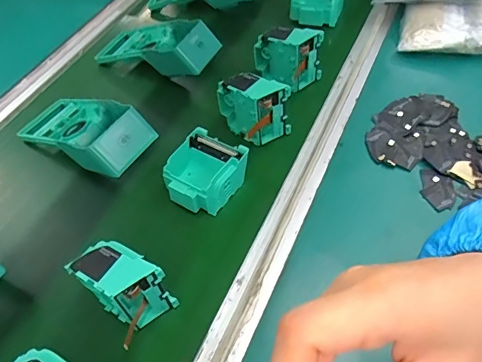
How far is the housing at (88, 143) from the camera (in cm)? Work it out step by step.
Endpoints: (17, 133), (157, 137)
Actual size ≈ 17.4 cm
Size in pixels = √((157 - 17)² + (137 - 133)²) = 140 px
Focal length ≈ 420 px
Depth = focal length × actual size / size in pixels = 420 × 17.4 / 140 = 52.2 cm
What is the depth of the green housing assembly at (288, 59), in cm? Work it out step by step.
Endpoints: (254, 61), (319, 61)
Actual size ≈ 8.5 cm
Size in pixels = 319 - 254 = 65 px
Depth = focal length × actual size / size in pixels = 420 × 8.5 / 65 = 54.9 cm
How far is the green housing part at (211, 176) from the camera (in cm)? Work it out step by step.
Endpoints: (220, 141), (186, 208)
Actual size ≈ 8.4 cm
Size in pixels = √((220 - 186)² + (208 - 141)²) = 75 px
Depth = focal length × actual size / size in pixels = 420 × 8.4 / 75 = 47.0 cm
